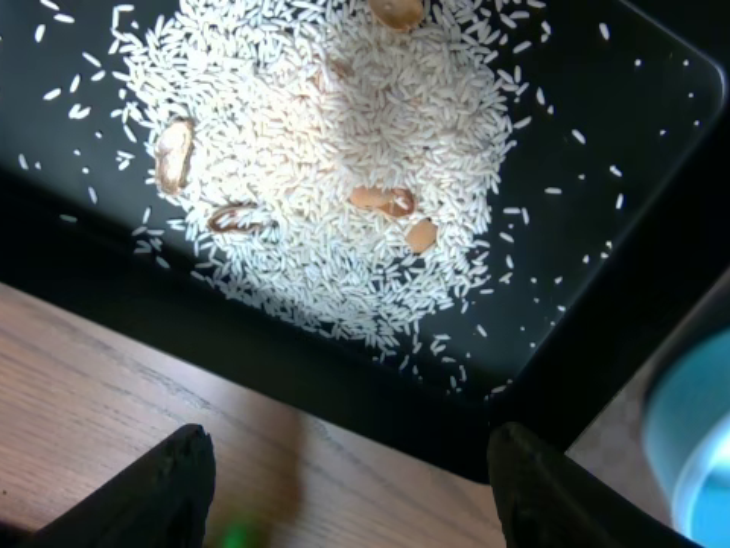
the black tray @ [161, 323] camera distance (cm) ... 18.1
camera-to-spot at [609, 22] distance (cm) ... 17.4
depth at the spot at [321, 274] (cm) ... 20.4
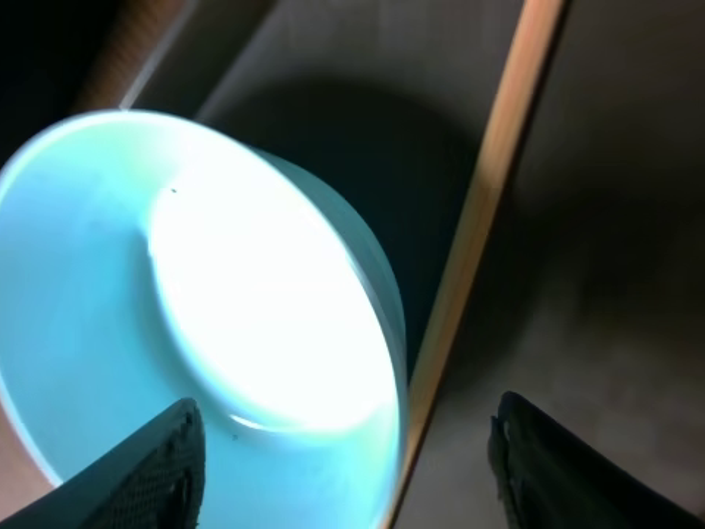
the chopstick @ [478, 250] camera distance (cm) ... 12.2
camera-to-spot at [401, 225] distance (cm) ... 13.0
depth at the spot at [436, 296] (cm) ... 13.3
